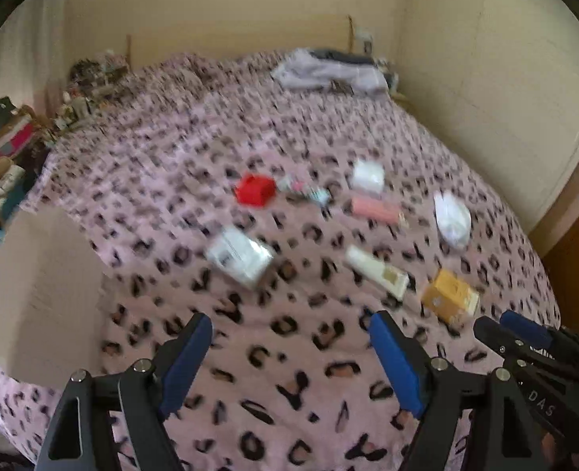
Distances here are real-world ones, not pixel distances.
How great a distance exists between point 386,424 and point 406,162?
0.563 m

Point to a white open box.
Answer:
(39,285)

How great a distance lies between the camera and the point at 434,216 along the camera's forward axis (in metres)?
0.426

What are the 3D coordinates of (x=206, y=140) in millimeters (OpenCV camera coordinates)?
(-201, -234, 543)

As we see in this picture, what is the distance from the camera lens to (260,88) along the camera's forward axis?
0.896 meters

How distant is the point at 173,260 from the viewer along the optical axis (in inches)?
13.55

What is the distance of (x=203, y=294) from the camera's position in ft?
1.045

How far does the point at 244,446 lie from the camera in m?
0.193

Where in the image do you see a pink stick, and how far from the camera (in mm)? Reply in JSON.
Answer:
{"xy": [374, 209], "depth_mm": 401}

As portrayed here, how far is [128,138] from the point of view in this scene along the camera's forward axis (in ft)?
2.096

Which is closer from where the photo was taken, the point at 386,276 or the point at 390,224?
the point at 386,276

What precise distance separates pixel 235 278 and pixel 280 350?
10.9cm

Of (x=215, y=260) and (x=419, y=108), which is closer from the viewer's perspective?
(x=215, y=260)

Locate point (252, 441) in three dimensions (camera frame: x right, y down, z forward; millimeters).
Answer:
(-42, 226, 198)

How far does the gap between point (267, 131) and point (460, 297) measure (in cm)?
57.2

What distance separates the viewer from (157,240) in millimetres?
363

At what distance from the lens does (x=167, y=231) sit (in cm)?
37.6

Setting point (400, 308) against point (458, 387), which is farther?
point (400, 308)

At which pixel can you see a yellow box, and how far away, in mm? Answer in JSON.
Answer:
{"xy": [449, 295], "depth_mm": 285}

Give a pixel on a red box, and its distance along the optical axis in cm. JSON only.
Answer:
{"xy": [254, 189], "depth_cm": 39.4}

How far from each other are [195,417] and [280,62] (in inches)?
58.46

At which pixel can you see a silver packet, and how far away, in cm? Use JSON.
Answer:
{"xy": [240, 254], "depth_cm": 31.7}

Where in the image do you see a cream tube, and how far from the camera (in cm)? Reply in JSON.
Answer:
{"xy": [375, 270], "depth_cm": 34.1}
